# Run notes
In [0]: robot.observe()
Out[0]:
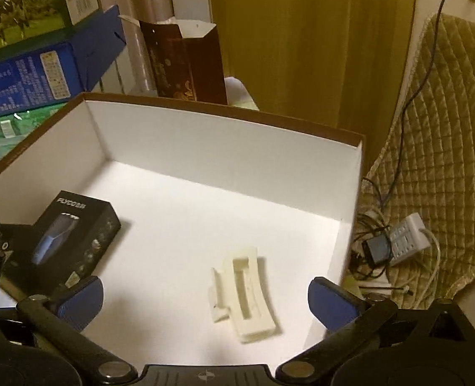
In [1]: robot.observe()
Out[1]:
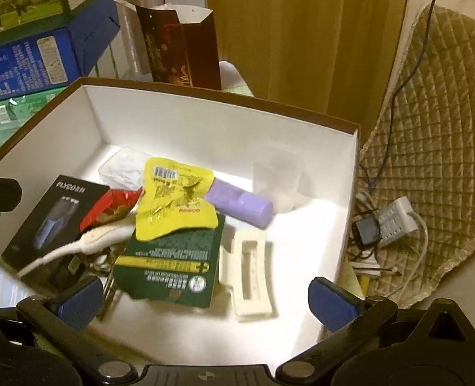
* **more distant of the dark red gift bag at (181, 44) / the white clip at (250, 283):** The dark red gift bag
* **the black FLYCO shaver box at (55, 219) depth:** 29 cm
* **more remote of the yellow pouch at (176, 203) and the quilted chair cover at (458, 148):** The quilted chair cover
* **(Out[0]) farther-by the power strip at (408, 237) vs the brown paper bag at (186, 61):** 15 cm
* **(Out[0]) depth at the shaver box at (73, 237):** 29 cm
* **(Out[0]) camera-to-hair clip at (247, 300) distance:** 26 cm
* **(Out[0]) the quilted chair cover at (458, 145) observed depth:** 53 cm
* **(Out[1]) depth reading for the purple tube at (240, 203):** 34 cm
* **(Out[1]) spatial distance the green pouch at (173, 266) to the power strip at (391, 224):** 54 cm
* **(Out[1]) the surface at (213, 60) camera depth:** 48 cm
